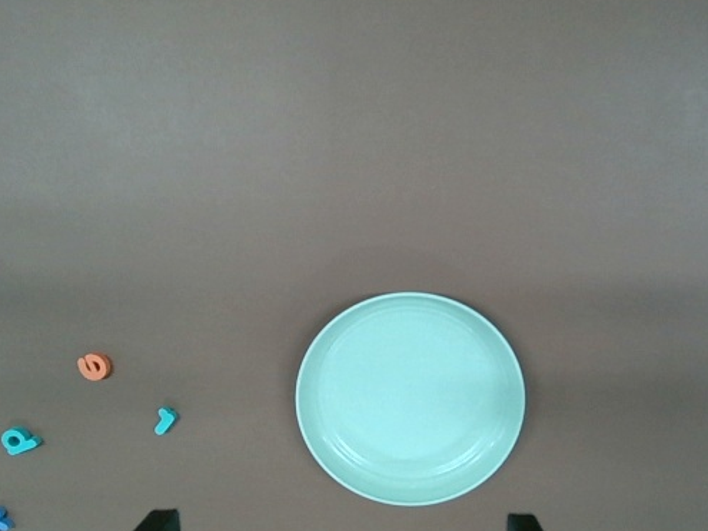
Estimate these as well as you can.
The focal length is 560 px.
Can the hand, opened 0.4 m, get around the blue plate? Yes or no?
Yes

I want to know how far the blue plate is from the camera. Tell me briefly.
0.498 m, roughly.

